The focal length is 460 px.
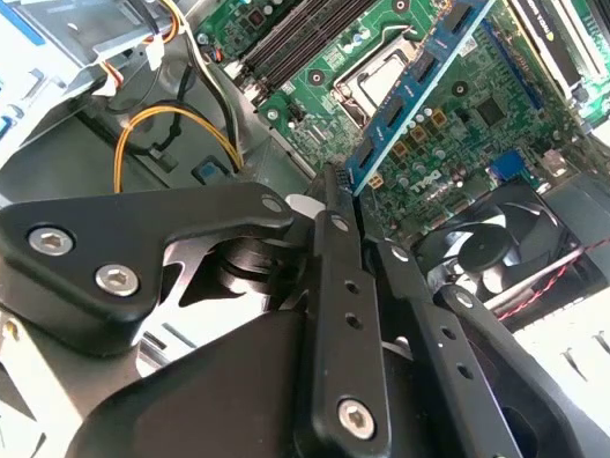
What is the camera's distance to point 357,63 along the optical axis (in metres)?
0.32

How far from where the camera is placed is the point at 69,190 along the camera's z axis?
0.29 metres

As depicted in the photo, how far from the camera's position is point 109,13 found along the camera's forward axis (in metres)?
0.24

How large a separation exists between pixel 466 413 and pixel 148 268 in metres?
0.06

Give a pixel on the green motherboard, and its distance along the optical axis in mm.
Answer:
[459, 148], 358 mm

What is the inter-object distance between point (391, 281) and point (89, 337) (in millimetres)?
69

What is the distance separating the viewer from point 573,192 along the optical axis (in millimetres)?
313

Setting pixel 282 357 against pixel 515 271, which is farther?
pixel 515 271

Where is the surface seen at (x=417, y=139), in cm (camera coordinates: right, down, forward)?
(8.6, -6.8, 34.7)

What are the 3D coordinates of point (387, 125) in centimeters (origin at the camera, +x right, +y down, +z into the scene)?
(2.9, -3.7, 16.2)

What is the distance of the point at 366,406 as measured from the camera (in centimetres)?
6.9

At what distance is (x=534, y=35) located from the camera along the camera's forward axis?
9.81 inches

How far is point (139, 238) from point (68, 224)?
0.01 m

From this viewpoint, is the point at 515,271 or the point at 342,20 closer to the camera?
the point at 515,271

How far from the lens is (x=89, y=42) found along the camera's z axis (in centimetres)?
20.8

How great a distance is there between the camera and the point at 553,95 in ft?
0.90

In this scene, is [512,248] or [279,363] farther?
[512,248]

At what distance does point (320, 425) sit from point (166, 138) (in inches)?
13.57
